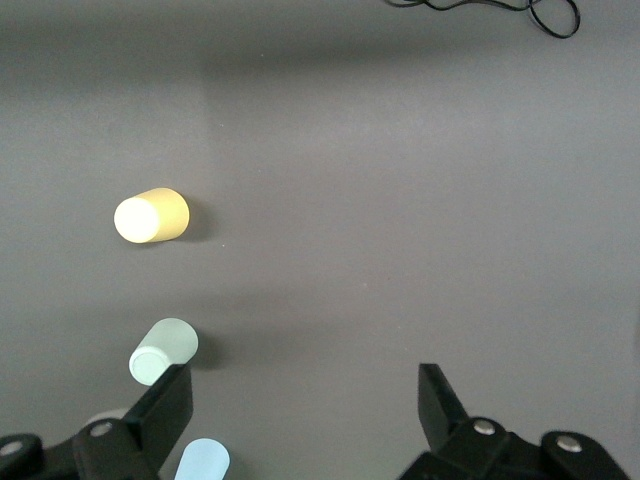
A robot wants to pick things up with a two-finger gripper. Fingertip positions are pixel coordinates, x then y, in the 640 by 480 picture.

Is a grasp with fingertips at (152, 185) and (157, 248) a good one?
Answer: Yes

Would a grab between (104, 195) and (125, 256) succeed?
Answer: No

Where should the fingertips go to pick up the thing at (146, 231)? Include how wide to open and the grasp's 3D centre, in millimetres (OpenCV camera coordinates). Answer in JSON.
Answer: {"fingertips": [[142, 186], [160, 248]], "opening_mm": 84, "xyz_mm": [-224, -31, 507]}

